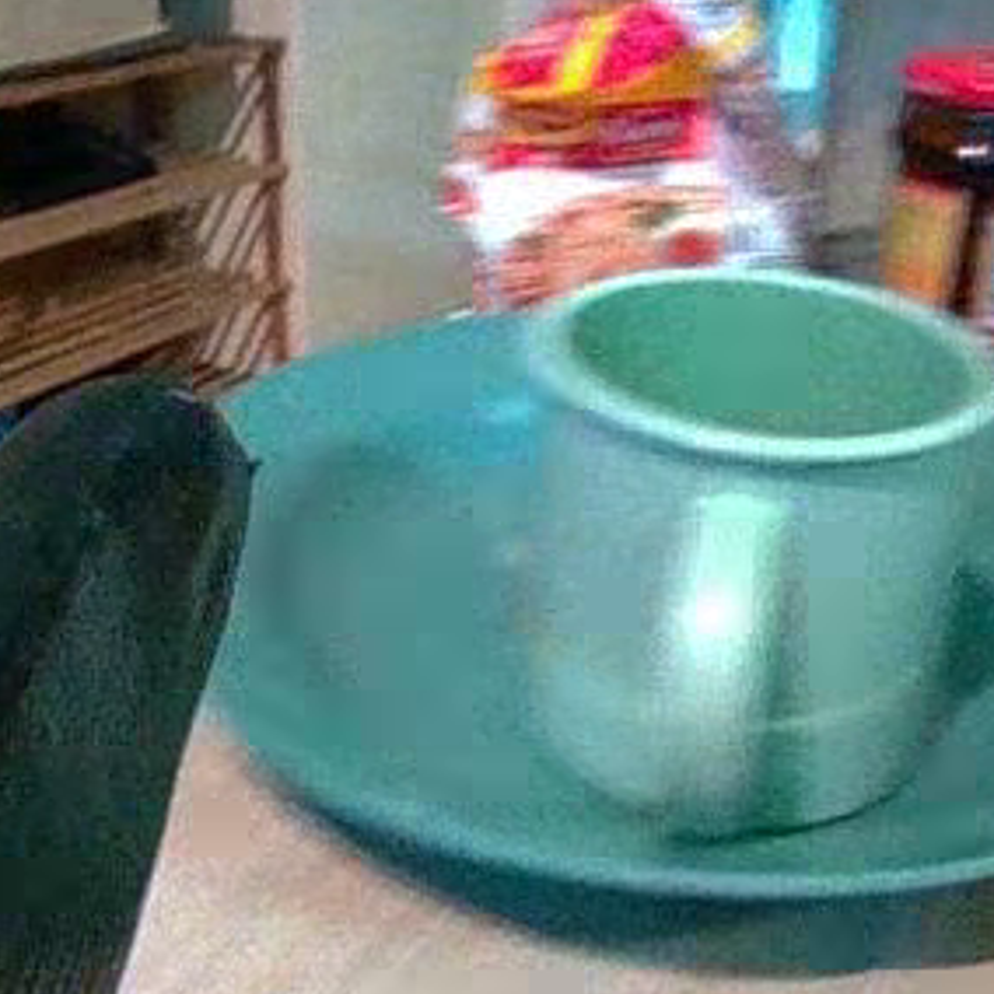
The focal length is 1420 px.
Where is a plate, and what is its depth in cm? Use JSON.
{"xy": [369, 659], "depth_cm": 27.4}
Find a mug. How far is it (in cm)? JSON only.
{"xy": [761, 474], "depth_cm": 20.9}
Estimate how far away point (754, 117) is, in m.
0.40
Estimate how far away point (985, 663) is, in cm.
27.0
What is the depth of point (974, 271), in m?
0.41
